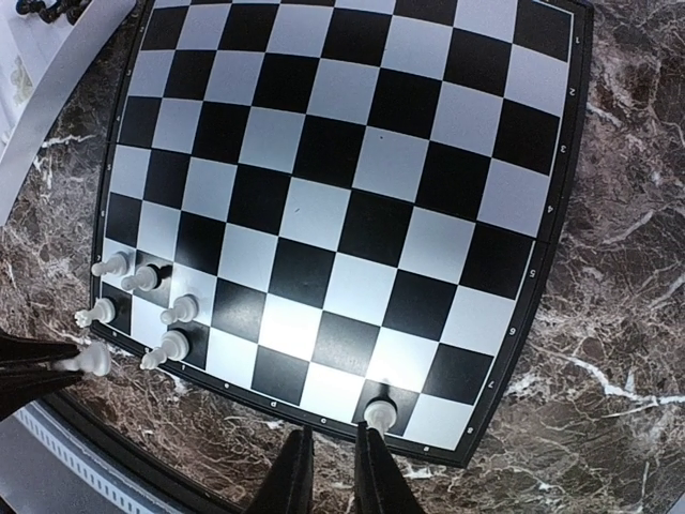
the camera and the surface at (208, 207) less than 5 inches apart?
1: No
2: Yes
1

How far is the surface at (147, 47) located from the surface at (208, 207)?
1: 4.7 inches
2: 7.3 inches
1

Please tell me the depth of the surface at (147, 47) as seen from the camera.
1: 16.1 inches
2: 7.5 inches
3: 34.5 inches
2

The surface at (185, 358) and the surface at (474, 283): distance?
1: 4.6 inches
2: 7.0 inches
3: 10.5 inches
2

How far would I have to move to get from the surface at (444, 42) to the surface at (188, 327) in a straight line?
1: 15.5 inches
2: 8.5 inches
2

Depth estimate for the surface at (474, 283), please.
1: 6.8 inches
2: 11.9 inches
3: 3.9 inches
1

